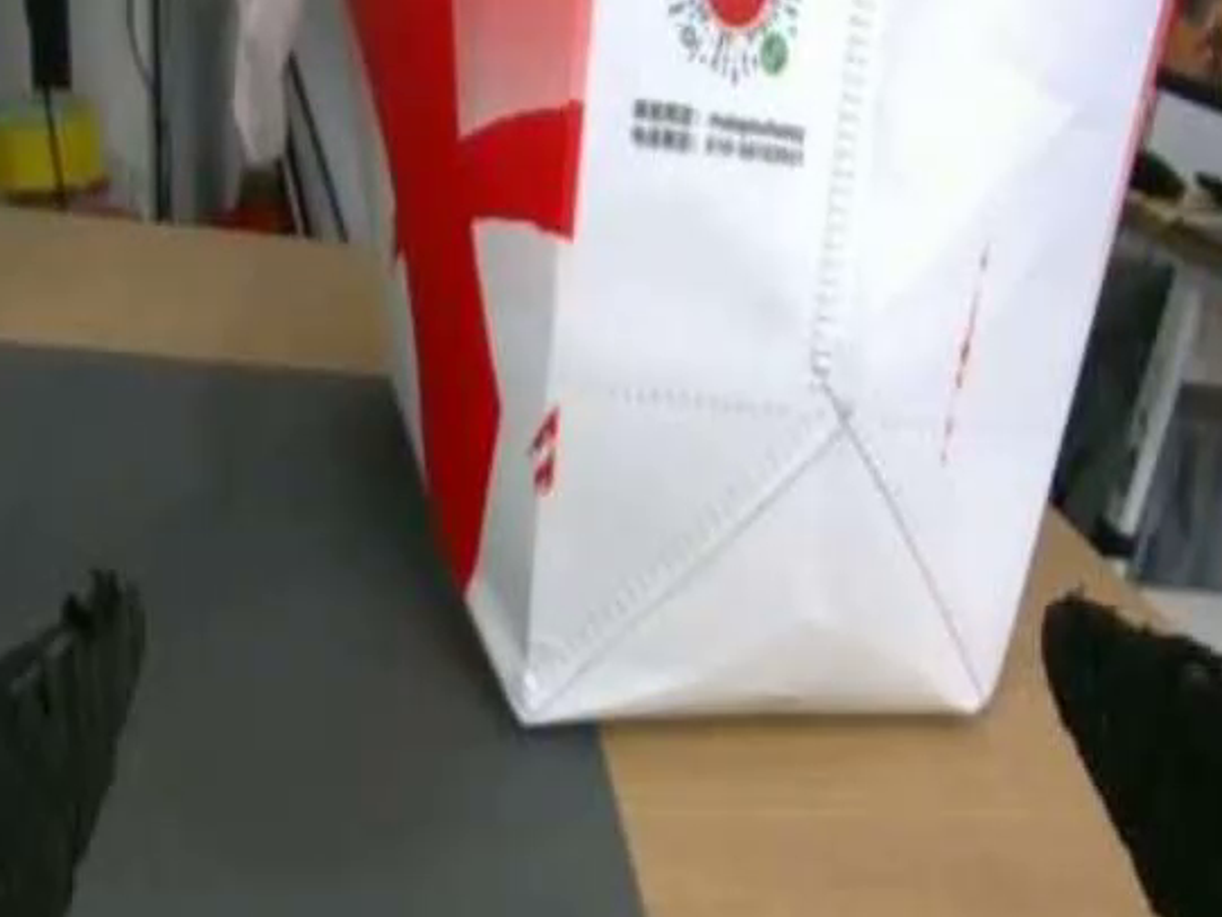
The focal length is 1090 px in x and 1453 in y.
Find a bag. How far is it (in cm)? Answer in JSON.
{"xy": [751, 129], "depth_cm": 35.8}
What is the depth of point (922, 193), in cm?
37.5
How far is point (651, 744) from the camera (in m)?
0.421
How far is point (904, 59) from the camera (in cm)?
36.1
